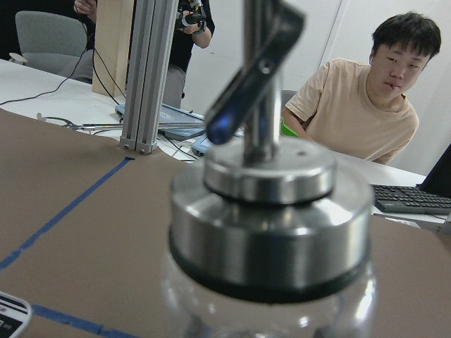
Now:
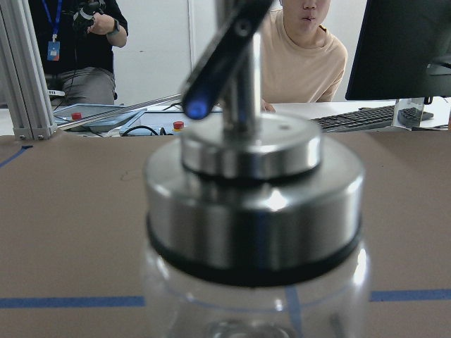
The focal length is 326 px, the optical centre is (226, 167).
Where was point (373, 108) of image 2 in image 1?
hidden
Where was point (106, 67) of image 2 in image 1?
[182, 66]
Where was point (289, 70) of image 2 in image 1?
[357, 125]
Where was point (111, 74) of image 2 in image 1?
[184, 73]
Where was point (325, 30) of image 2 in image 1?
[404, 98]
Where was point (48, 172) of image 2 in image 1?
[153, 195]
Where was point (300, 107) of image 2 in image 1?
[356, 162]
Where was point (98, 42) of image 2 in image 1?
[181, 41]
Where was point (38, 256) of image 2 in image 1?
[160, 297]
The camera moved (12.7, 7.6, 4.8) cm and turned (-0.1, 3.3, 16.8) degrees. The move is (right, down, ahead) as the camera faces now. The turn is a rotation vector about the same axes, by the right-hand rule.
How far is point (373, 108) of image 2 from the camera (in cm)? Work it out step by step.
Match in image 1: hidden, so can't triangulate
Estimated depth ≈ 112.1 cm
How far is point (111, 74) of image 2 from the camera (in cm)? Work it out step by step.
Match in image 1: (184, 73)
Lens distortion: small
With the camera's turn undone = (184, 73) rotated by (0.1, -3.3, -16.8) degrees = (139, 90)
Disparity in x = 139 - 111 = 28 px
Pixels from centre = 139 - 226 = -87 px
Depth = (focal length × move right - pixels from centre × move ahead) / disparity = (326 × 12.7 - (-87) × 4.8) / 28 = (4140.2 - (-417.6)) / 28 = 4557.8 / 28 = 162.8 cm
